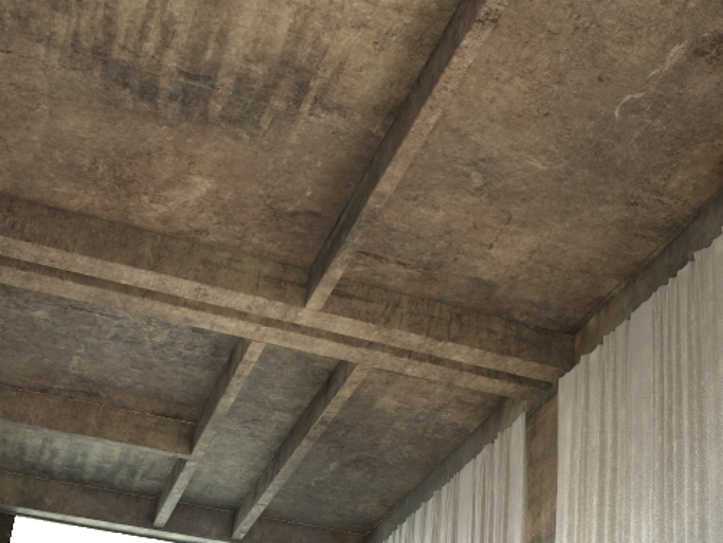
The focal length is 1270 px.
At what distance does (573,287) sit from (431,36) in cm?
466

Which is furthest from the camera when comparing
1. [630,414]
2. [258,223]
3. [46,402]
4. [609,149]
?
[46,402]

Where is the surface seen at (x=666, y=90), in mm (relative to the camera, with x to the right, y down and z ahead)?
(2939, -1749, 12274)

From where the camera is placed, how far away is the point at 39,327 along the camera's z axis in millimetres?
17882

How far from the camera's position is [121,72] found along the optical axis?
12991 millimetres

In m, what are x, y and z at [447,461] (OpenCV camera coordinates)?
(1.39, 3.09, 20.49)

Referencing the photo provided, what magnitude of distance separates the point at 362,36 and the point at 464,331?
509 cm

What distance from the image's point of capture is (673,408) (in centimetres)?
1301

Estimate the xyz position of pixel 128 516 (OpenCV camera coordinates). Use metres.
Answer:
(-4.19, 4.43, 23.08)

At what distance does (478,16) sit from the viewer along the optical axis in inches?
431

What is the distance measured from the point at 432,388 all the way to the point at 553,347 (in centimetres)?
255

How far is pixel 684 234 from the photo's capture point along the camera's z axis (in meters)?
14.2

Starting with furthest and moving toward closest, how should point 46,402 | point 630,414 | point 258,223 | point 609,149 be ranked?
point 46,402, point 258,223, point 630,414, point 609,149

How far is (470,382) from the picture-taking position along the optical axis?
16.9 meters

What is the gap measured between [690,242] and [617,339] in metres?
1.54

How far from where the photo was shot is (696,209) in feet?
45.6

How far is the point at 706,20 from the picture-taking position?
11427mm

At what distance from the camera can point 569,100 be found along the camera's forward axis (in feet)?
41.2

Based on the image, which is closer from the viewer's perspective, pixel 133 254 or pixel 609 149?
pixel 609 149

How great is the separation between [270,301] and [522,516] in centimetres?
436

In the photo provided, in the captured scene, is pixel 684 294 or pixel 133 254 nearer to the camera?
pixel 684 294

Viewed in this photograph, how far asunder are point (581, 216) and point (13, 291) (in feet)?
24.7

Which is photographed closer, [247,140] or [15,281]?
[247,140]
